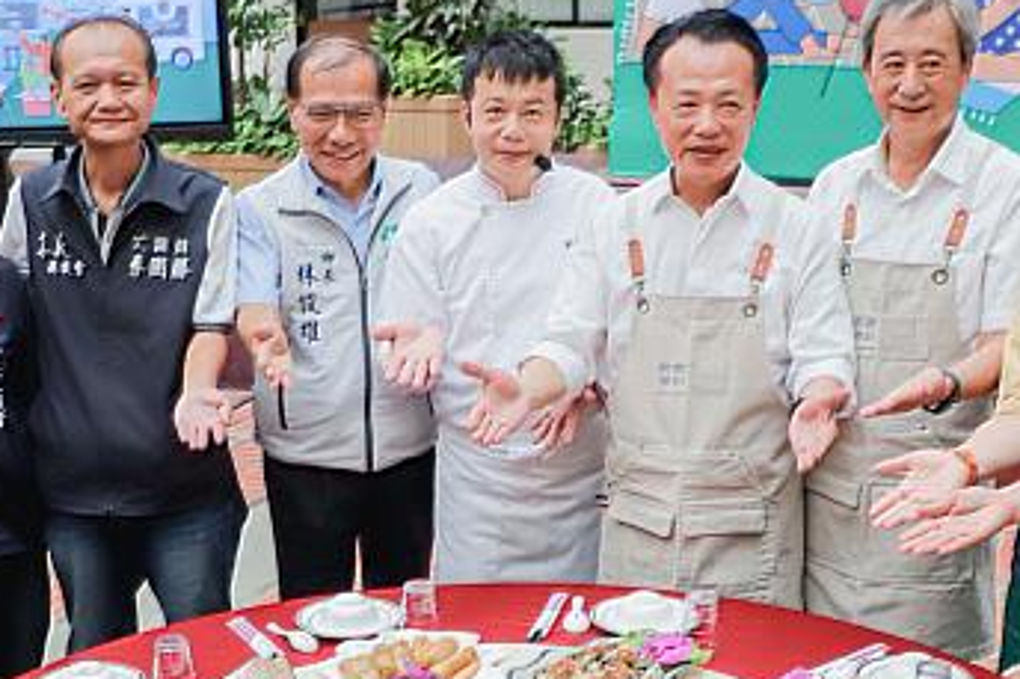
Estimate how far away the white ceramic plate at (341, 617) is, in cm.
325.4
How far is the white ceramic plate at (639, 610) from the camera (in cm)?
322.9
